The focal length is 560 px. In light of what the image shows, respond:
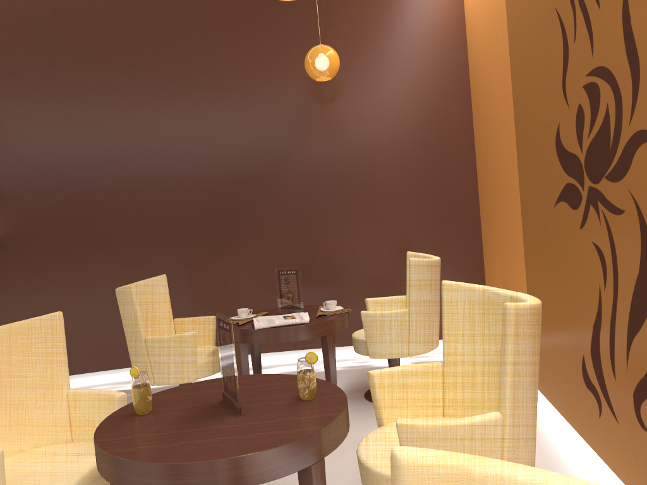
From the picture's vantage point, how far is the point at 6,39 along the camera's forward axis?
498 cm

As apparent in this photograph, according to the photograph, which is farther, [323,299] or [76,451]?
[323,299]

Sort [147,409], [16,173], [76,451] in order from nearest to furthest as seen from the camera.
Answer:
[147,409] → [76,451] → [16,173]

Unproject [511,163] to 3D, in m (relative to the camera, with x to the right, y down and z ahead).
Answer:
(1.29, -0.54, 3.85)

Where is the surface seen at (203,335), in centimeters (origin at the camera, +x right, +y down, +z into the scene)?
(-90, 70, 420)

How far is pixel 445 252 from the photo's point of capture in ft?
17.2

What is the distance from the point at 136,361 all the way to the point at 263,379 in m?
1.66

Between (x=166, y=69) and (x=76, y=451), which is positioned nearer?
(x=76, y=451)

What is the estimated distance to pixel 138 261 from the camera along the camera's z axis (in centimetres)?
525

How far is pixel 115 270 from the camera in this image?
5.22 metres

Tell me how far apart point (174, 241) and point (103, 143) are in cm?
111

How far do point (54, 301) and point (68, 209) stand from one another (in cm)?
85

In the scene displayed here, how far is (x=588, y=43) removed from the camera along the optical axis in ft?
7.69

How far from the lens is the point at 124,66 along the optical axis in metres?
5.18

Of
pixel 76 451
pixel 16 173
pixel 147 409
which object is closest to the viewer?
pixel 147 409

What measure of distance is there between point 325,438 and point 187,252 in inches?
150

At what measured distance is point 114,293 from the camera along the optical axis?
5222 millimetres

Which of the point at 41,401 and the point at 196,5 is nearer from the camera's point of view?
the point at 41,401

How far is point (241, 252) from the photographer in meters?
5.33

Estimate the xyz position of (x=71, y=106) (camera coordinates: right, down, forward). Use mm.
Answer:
(-2304, -1243, 5115)

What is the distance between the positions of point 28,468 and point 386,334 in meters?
2.25

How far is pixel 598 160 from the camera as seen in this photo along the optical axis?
235 centimetres

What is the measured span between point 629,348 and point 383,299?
2320 millimetres
